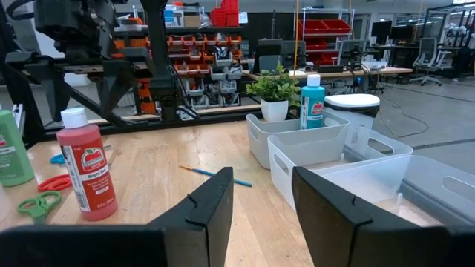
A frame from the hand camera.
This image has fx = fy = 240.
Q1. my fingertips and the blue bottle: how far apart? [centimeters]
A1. 44.8cm, roughly.

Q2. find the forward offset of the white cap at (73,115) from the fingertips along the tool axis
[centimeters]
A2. Estimated 20.1cm.

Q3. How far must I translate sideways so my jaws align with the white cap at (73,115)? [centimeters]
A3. About 22.5cm to the left, I think.

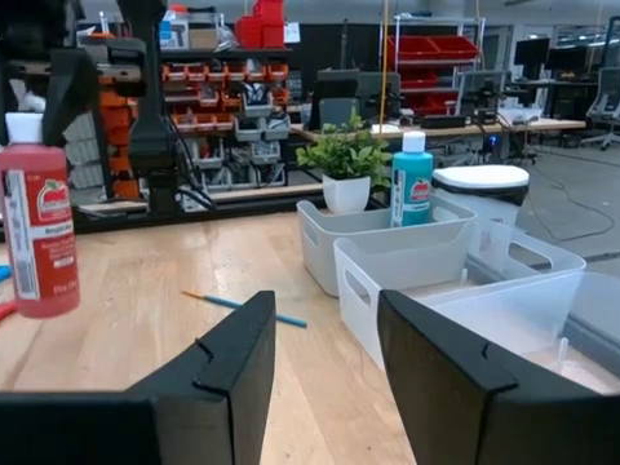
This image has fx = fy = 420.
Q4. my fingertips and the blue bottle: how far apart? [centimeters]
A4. 44.9cm, roughly.

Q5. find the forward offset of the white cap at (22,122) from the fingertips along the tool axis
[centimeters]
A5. Estimated 22.5cm.

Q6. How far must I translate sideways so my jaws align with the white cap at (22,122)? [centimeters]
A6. About 20.8cm to the left, I think.

